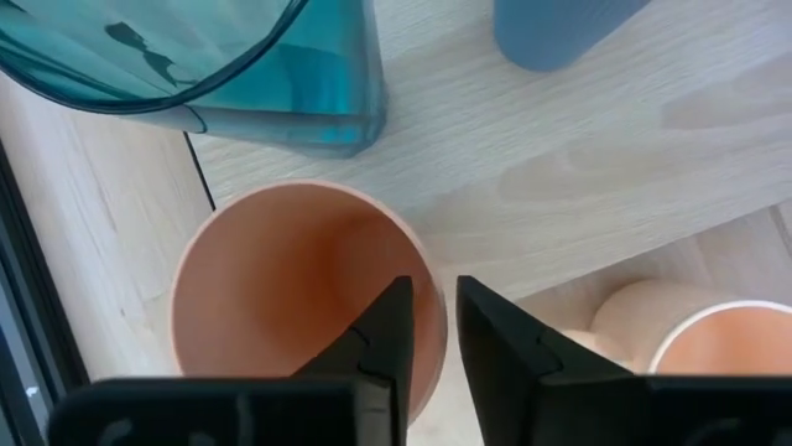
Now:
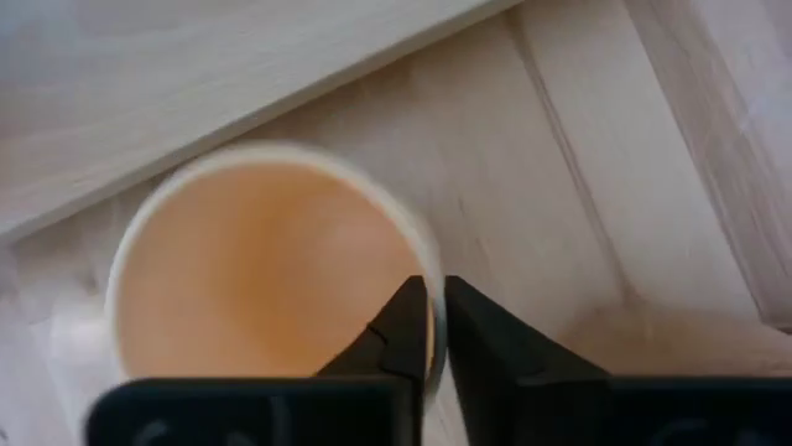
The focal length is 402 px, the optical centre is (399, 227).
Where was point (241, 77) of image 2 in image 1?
[624, 233]
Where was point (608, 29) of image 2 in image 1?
out of view
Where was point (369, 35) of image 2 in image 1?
[716, 212]
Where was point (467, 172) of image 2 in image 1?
[728, 282]
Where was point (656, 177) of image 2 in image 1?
out of view
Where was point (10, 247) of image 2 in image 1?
hidden
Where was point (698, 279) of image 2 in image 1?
out of view
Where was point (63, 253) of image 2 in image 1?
hidden
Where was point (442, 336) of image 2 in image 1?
on the gripper
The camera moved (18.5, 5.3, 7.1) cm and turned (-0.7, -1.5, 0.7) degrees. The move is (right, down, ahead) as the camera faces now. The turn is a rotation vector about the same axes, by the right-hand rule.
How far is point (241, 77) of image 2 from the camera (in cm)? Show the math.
Match in image 1: (624, 233)
Lens distortion: small
Corrected for the turn = (624, 233) rotated by (0.7, 1.5, -0.7) degrees = (638, 225)
Parallax in x = 638 − 241 = 397 px
Pixels from centre = 638 − 399 = 239 px
Depth = (focal length × move right − pixels from centre × move ahead) ÷ parallax = (402 × 18.5 − 239 × 7.1) ÷ 397 = (7437 − 1696.9) ÷ 397 = 5740.1 ÷ 397 = 14.5 cm
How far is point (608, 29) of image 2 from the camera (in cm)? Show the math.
Match in image 1: out of view, so can't triangulate
Depth by eye ≈ 16.6 cm
